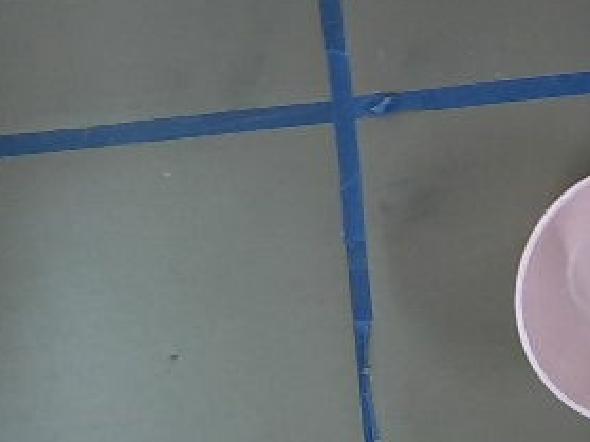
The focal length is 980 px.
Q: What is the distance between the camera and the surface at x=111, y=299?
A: 47.5 cm
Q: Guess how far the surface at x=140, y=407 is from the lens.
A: 48.3 cm
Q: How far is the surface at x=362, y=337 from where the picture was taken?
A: 47.2 cm
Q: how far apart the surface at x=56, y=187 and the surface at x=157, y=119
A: 5.7 cm
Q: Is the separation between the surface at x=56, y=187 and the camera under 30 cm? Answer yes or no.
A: No
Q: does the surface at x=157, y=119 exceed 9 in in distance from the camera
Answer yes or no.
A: Yes
